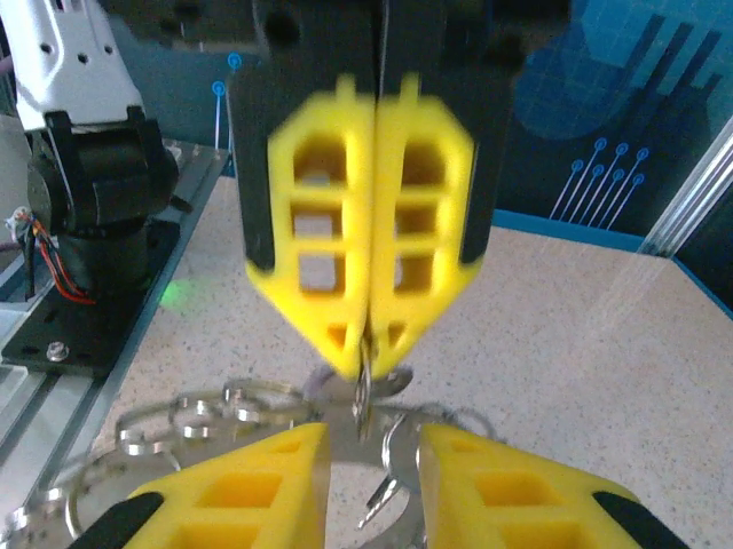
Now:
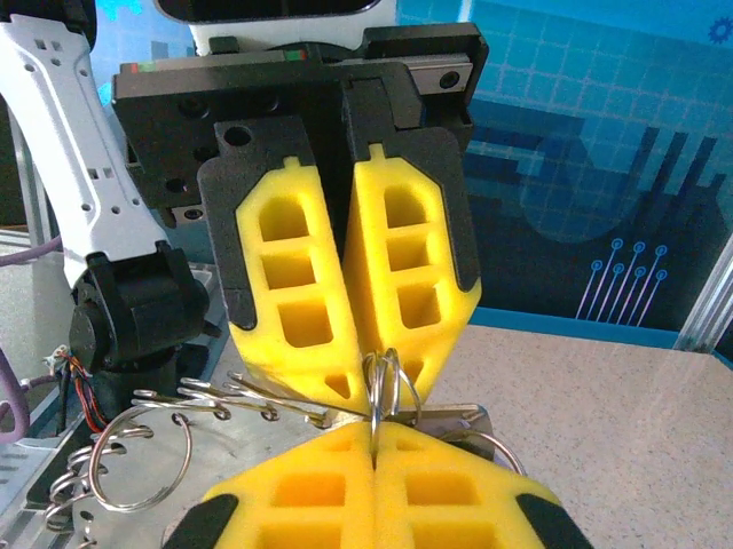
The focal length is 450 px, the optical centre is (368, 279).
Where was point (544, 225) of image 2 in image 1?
[530, 119]
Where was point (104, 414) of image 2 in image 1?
[75, 281]
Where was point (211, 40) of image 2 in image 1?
out of view
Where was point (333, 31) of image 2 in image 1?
out of view
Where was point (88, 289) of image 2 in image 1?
[45, 147]
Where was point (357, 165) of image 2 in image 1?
moved
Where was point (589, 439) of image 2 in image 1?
[547, 327]
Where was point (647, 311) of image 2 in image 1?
[619, 215]
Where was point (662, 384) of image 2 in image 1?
[621, 283]
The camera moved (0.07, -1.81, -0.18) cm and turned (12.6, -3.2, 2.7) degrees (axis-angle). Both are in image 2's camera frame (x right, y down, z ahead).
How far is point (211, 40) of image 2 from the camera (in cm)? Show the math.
Match in image 1: out of view, so can't triangulate
Depth by eye ≈ 12.3 cm
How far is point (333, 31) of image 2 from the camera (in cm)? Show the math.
Match in image 1: out of view, so can't triangulate
Depth by eye ≈ 12.7 cm
